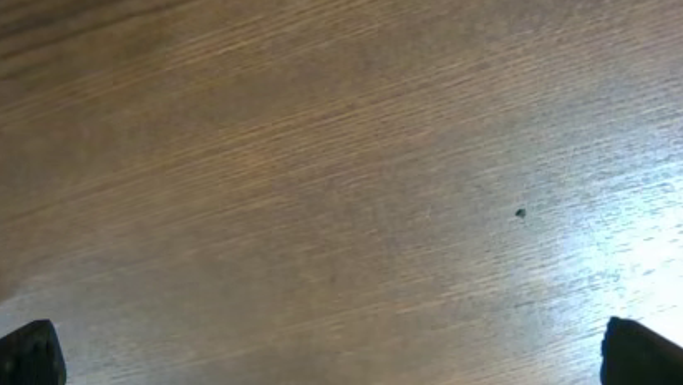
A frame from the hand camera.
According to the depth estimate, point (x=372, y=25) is 24.8 cm from the camera.
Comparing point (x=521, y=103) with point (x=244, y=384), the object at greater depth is point (x=244, y=384).
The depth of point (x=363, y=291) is 28.1 cm.
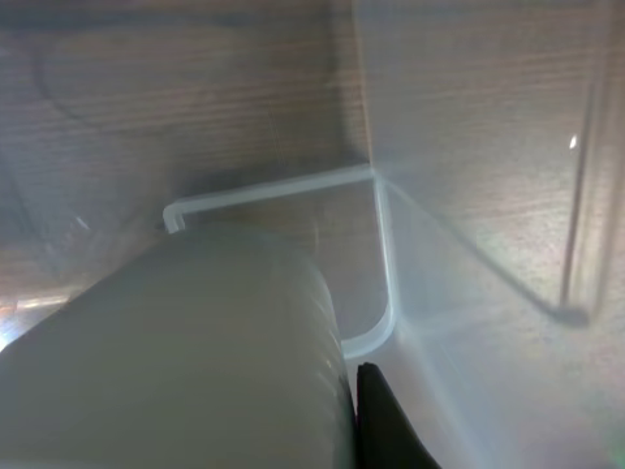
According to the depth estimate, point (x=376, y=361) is 17.9 cm from the camera.
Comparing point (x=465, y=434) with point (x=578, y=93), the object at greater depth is point (x=465, y=434).
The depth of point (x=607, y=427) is 21.4 cm.
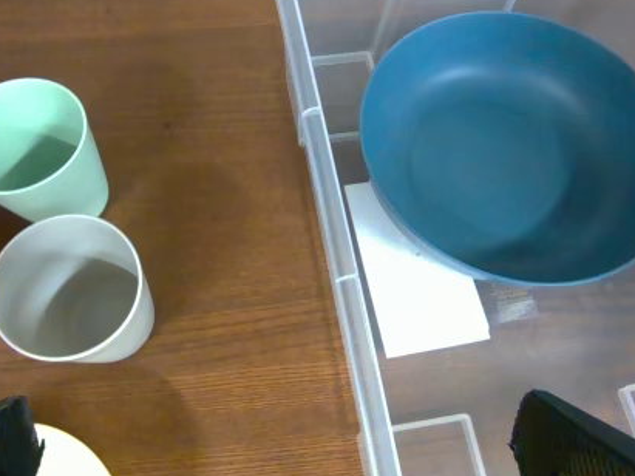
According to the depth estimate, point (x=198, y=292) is 33.4 cm from the camera.
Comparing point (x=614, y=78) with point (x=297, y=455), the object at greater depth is point (x=614, y=78).
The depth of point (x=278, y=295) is 33.8 cm.
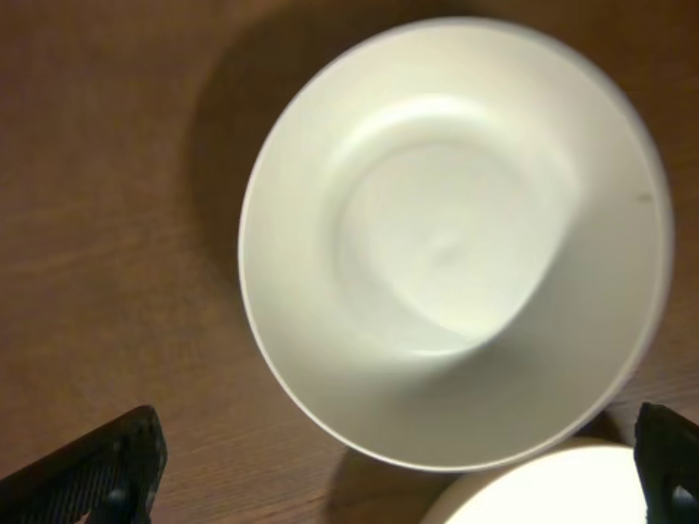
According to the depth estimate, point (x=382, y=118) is 23.3 cm from the camera.
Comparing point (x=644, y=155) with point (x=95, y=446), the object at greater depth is point (x=644, y=155).
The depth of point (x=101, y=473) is 8.2 cm.
